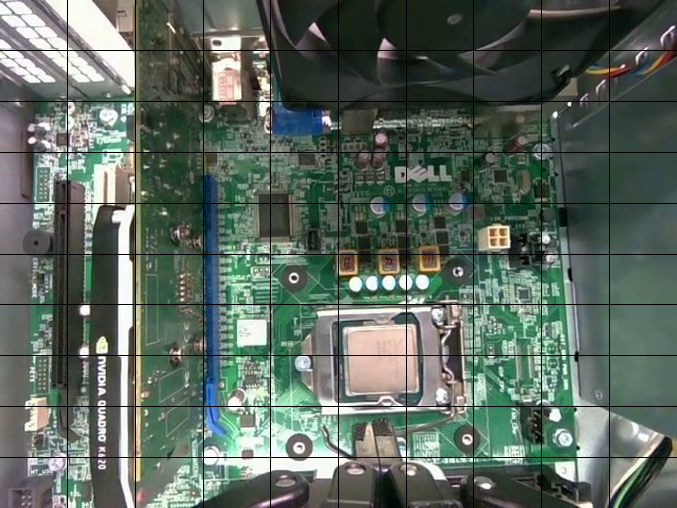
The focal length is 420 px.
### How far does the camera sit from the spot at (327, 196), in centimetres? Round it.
19 centimetres.

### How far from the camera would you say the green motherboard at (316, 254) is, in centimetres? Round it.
19 centimetres.

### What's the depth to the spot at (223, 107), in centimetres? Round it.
18 centimetres.

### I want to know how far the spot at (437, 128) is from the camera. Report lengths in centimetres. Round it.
20 centimetres.

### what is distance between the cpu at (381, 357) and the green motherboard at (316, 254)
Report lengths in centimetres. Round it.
5 centimetres.

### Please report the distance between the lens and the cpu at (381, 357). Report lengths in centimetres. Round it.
18 centimetres.

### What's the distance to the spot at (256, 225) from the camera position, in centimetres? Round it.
19 centimetres.

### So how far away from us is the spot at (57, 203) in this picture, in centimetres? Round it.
18 centimetres.

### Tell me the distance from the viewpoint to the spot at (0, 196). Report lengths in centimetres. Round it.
18 centimetres.

